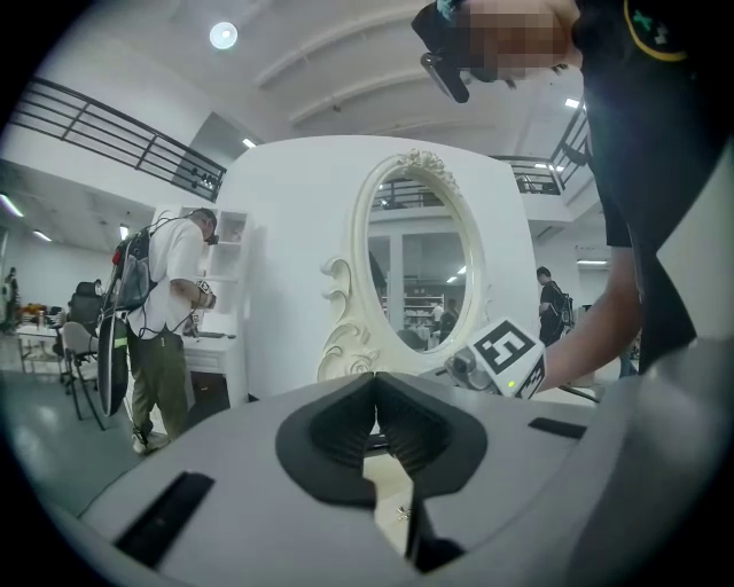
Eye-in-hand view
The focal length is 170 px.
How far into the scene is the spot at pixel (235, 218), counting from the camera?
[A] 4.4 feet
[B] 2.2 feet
A
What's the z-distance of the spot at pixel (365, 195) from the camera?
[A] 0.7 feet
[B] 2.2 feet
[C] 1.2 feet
C
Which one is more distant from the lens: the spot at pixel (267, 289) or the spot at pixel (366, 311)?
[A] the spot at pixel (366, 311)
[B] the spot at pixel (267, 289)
B
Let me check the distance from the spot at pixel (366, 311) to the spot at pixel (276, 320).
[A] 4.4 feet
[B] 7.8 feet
A
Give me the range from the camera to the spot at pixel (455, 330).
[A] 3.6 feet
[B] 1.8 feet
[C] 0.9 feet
B
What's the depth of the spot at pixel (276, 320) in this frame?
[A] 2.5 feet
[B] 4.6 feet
B
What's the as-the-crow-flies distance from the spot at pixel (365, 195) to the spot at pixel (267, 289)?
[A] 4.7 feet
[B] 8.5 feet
A
